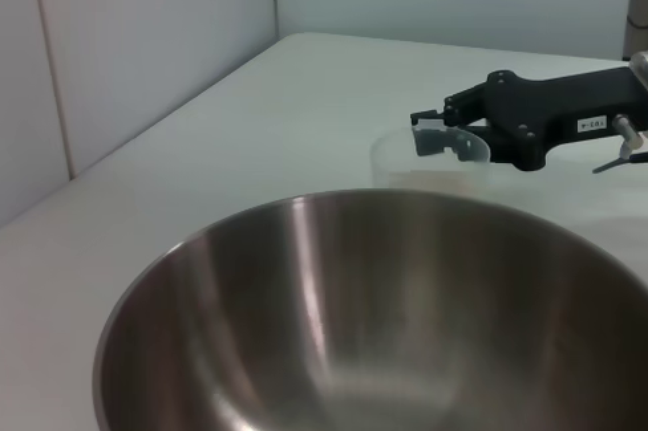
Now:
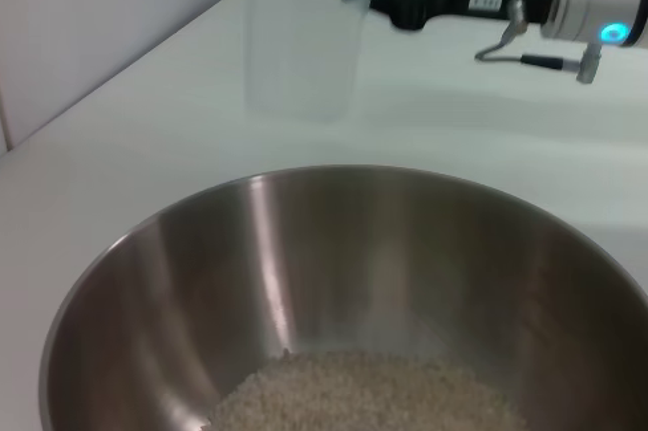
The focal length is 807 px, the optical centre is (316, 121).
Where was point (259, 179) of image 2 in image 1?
[301, 200]
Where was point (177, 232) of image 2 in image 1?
[224, 247]
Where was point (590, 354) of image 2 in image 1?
[610, 369]
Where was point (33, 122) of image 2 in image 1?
[96, 154]
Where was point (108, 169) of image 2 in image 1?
[162, 197]
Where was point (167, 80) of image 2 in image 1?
[220, 117]
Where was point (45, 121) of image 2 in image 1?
[106, 153]
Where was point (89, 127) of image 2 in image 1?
[146, 159]
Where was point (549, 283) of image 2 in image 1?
[572, 302]
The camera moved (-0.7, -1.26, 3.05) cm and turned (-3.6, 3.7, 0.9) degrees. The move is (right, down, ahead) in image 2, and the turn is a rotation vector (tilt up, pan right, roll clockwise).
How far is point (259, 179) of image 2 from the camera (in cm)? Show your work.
In image 1: (301, 200)
Lens distortion: small
With the camera's turn undone = (301, 200) rotated by (3.6, -3.7, -0.9) degrees = (250, 150)
Disparity in y = 150 − 179 = -29 px
Pixels from centre = 150 − 121 = 29 px
Depth = (focal length × move down − pixels from centre × move ahead) ÷ disparity = (807 × (-1.26) − 29 × 3.05) ÷ (-29) = (-1016.82 − 88.45) ÷ (-29) = -1105.27 ÷ (-29) = 38.1 cm
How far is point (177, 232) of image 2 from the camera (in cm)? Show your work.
In image 1: (224, 247)
Lens distortion: small
With the camera's turn undone = (224, 247) rotated by (3.6, -3.7, -0.9) degrees = (173, 198)
Disparity in y = 198 − 232 = -34 px
Pixels from centre = 198 − 121 = 77 px
Depth = (focal length × move down − pixels from centre × move ahead) ÷ disparity = (807 × (-1.26) − 77 × 3.05) ÷ (-34) = (-1016.82 − 234.85) ÷ (-34) = -1251.67 ÷ (-34) = 36.8 cm
